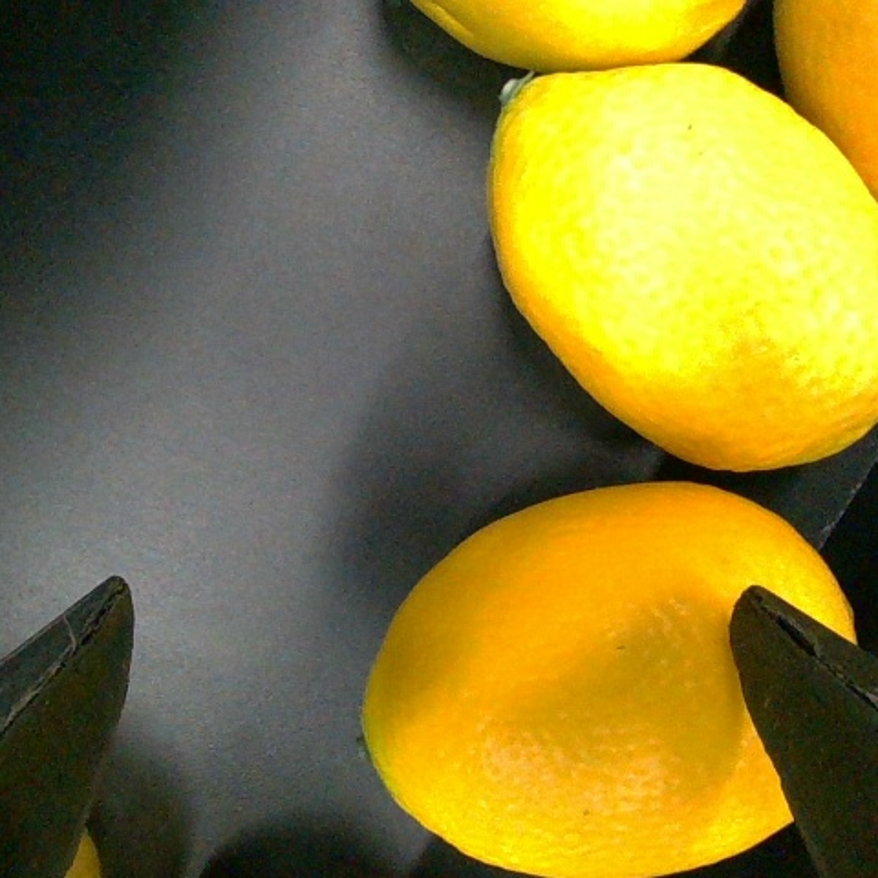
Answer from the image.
(1) What forward distance along the gripper's pointing direction separates the fingertips from the lemon at pixel <694, 247>? No need to be exact. Tell me briefly.
Solution: About 3cm along the axis.
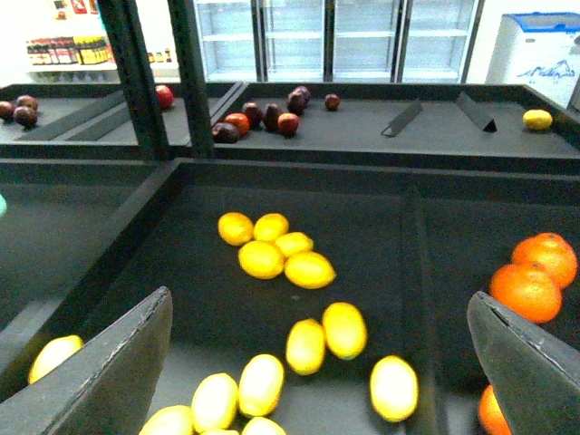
(2) What forward distance along the gripper's pointing direction separates the fingertips from the lemon at pixel <401, 396>? No need to be exact. Tell me briefly.
Solution: About 20cm along the axis.
